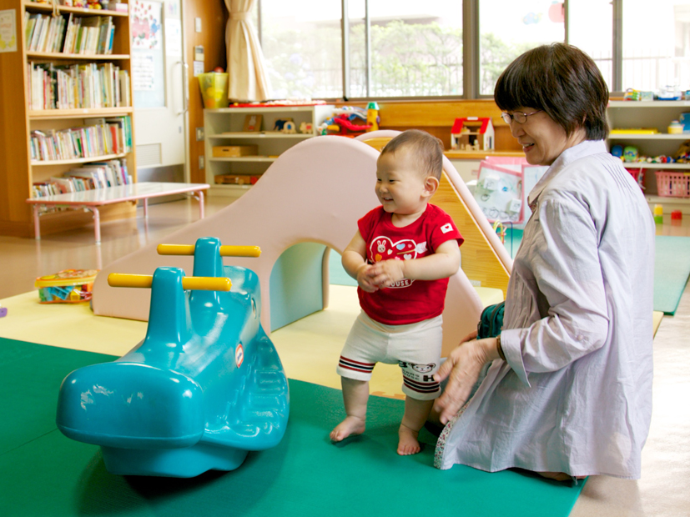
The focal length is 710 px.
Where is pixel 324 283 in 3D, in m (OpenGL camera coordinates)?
(-0.09, -0.11, -3.14)

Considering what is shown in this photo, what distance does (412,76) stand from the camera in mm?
7204

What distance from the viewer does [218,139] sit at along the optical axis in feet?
25.3

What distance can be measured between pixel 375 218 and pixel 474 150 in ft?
15.8

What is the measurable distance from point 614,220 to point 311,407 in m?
1.01

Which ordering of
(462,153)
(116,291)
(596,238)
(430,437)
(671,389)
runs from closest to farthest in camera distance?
(596,238) < (430,437) < (671,389) < (116,291) < (462,153)

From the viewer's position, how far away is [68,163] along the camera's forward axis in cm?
578

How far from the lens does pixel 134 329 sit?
9.29ft

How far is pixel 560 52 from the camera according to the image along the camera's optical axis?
1439 millimetres

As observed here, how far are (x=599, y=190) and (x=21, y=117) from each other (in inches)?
186

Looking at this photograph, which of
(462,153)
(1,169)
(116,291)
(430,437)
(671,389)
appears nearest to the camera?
(430,437)

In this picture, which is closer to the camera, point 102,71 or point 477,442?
point 477,442

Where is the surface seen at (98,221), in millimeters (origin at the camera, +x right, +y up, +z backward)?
(-1660, 250, -4845)

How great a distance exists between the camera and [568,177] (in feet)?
4.73

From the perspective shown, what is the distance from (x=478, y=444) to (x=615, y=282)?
19.4 inches

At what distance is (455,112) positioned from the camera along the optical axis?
6.63 meters

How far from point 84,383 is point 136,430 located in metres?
0.13

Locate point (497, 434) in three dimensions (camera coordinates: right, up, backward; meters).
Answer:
(0.34, -0.40, -1.60)

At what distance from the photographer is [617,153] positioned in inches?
243

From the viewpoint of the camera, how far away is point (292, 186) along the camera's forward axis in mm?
2482

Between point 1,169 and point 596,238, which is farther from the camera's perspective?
point 1,169

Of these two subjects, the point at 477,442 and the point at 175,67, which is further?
the point at 175,67

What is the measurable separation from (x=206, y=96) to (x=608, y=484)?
6543 mm
